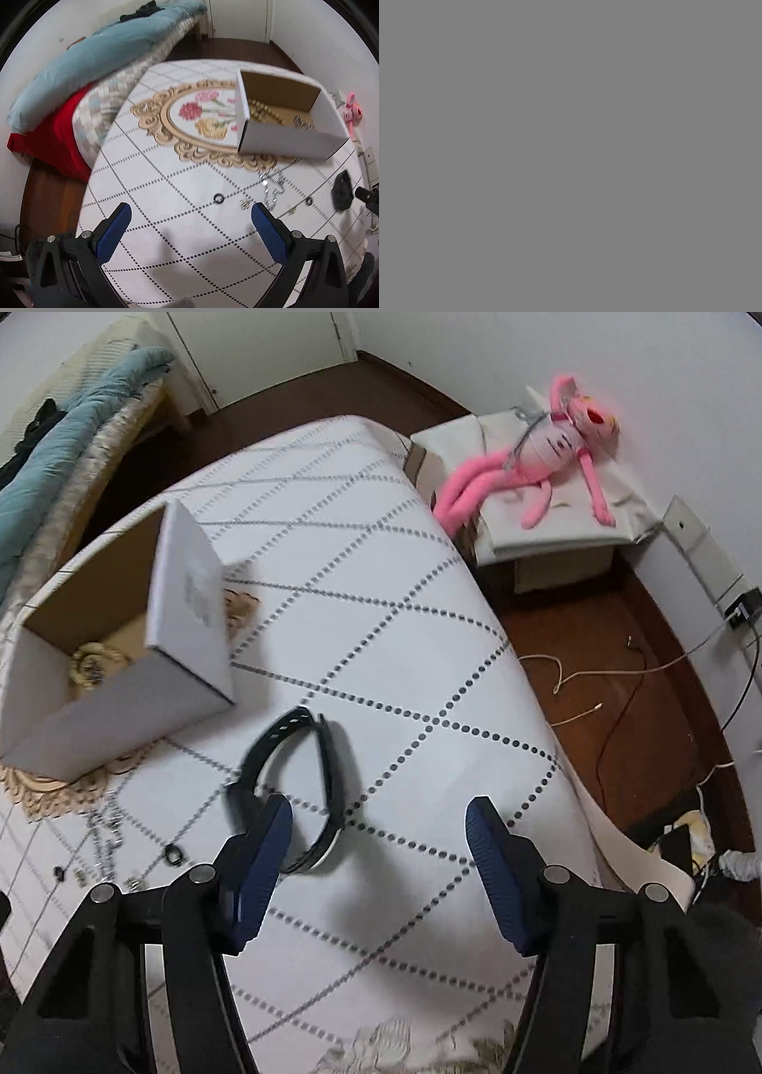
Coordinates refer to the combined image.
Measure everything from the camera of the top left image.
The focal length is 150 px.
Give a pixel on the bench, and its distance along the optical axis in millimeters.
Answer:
(166, 236), 167 millimeters

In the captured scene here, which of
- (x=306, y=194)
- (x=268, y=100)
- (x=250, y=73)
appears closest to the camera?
(x=306, y=194)

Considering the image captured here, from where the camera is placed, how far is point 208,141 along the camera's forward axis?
0.730 feet

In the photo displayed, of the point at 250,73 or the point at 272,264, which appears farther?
the point at 250,73

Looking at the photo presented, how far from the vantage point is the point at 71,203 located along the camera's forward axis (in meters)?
0.671

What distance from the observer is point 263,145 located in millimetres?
177

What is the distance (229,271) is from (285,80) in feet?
0.993

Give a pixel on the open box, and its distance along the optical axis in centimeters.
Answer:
[284,137], 15.4 centimeters

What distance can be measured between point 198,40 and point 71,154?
6.958ft

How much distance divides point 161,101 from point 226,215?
9.78 inches

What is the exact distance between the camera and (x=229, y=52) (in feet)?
4.103

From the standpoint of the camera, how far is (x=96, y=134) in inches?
11.24

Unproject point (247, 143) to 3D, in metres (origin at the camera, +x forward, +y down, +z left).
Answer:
(0.180, -0.023, -0.074)

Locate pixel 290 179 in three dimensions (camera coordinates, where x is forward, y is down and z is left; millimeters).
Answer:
(177, 27, -148)

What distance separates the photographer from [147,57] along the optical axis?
16.66 inches

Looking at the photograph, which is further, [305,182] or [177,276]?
[305,182]

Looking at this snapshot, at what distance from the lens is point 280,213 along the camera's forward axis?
15.9cm

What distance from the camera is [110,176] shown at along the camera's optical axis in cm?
21.7

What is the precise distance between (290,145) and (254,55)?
164.6cm
